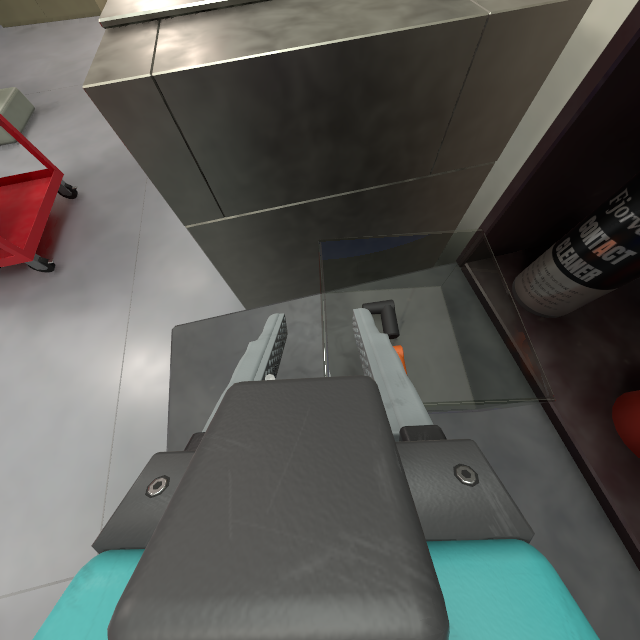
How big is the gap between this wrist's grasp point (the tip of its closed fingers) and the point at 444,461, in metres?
0.12

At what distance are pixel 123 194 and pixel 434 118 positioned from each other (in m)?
2.17

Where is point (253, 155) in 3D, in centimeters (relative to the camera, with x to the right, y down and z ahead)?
(-13.1, -32.4, 47.5)

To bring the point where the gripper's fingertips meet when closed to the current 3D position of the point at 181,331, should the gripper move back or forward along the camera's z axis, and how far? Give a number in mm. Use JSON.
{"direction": "forward", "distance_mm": 147}

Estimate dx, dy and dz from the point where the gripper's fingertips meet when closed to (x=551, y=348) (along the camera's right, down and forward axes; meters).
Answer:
(0.254, 0.030, 0.096)

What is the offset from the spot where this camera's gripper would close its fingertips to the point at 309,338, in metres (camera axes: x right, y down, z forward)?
(-0.013, 0.022, 0.133)

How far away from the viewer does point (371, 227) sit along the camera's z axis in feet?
2.37

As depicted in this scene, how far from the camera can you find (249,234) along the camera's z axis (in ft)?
2.11

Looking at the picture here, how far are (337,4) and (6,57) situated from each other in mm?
5496

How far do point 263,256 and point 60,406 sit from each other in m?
1.28

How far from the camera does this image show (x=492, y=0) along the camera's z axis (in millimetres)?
390

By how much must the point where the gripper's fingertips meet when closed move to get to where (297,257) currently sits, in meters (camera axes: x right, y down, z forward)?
(-0.071, -0.200, 0.598)

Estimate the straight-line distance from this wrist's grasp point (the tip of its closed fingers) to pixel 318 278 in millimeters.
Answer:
742

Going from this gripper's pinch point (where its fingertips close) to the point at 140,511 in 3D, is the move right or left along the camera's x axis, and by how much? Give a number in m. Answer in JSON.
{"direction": "left", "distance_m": 0.036}

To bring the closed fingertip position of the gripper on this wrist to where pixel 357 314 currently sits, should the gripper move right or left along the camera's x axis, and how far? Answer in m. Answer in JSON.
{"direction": "right", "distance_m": 0.024}

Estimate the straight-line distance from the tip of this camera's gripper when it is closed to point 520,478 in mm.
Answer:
250

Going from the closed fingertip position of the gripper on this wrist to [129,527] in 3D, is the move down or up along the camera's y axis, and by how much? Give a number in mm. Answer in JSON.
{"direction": "down", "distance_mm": 39}

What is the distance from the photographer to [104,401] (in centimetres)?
113.6

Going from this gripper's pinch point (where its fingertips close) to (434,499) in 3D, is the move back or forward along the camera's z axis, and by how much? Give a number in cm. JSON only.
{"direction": "back", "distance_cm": 12.1}

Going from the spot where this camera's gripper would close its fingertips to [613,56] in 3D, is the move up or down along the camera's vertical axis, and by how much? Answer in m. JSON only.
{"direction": "up", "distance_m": 0.162}
